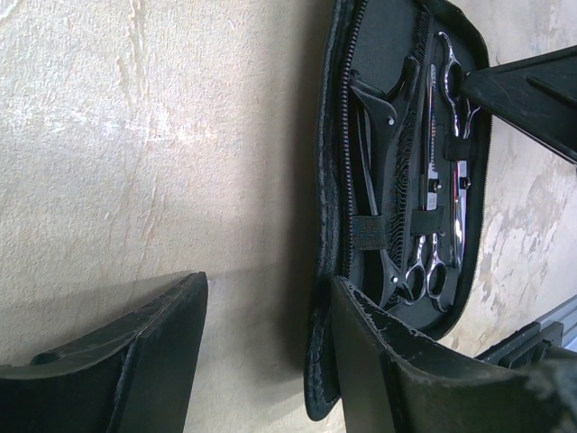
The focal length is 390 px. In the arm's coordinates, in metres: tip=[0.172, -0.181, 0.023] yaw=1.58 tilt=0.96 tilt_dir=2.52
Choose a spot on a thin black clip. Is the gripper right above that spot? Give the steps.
Thin black clip: pixel (369, 118)
Spot straight below the gripper: (237, 272)
Offset right in the image ~ 0.060 m
Offset up in the image ~ 0.067 m
Image right, in the arm's axes = (cos(yaw), sin(yaw)) = (cos(1.58), sin(1.58)) = (-0.009, 1.000)
Image up, in the arm's axes = (-sin(yaw), cos(yaw)) = (-1.000, -0.009)
Move = offset right * image right + offset up * image up = 0.060 * (-0.009, 1.000) + 0.067 * (-1.000, -0.009) = (-0.068, 0.059) m
New position = tip + move = (0.172, -0.181) + (-0.068, 0.059) = (0.104, -0.122) m
Distance to move = sqrt((-0.068)**2 + 0.059**2) = 0.090 m
Lined up (within 0.02 m)? 0.090 >= 0.02, so no
